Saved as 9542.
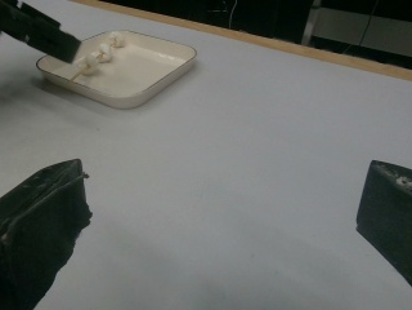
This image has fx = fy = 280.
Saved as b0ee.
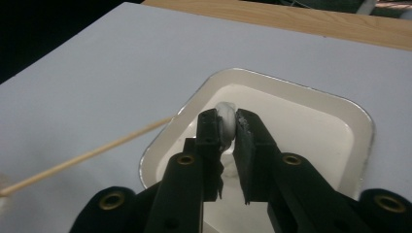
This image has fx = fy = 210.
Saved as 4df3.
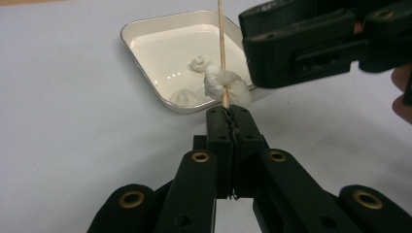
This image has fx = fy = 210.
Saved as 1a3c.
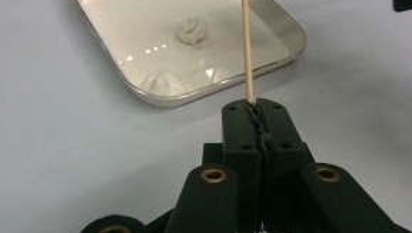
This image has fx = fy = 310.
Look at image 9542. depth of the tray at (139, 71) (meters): 0.341
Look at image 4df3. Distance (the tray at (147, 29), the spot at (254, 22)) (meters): 0.191
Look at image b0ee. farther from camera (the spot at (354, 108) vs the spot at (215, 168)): spot at (354, 108)
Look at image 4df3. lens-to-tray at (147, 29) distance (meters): 0.270
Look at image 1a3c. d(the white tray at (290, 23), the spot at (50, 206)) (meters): 0.215
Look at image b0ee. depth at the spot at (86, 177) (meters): 0.201
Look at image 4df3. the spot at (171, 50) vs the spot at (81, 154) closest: spot at (81, 154)
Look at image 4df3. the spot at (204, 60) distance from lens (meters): 0.255
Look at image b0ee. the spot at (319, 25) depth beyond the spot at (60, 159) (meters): 0.089
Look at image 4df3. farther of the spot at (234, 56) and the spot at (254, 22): spot at (234, 56)
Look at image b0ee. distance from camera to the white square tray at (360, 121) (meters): 0.167
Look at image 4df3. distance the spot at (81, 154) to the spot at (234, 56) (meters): 0.207
